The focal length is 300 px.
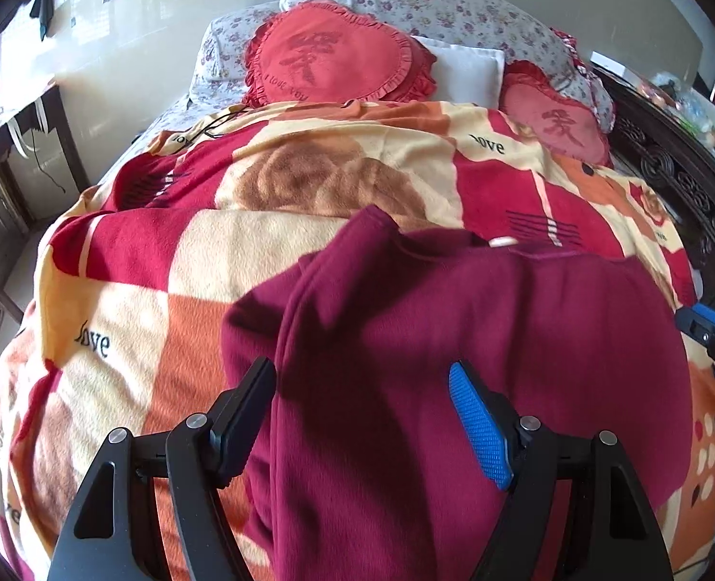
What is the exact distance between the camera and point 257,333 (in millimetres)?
145

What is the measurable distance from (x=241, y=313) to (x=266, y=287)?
2.1cm

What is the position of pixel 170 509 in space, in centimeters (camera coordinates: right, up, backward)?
(-12.2, -14.2, -12.2)

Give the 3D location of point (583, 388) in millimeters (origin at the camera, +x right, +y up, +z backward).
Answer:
(138, -59, -134)

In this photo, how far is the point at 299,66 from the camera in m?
0.475

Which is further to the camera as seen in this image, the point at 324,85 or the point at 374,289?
the point at 324,85

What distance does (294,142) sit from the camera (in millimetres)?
271

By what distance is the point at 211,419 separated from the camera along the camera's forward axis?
74mm

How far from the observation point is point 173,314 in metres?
0.185

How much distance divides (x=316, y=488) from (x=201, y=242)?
18.0 cm

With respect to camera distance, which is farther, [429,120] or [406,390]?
[429,120]

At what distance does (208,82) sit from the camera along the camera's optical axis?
1.925ft

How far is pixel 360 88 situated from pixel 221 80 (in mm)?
431

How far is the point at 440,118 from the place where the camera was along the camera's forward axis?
0.366m

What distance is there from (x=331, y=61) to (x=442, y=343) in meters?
0.579

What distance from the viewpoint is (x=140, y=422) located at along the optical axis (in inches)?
5.73
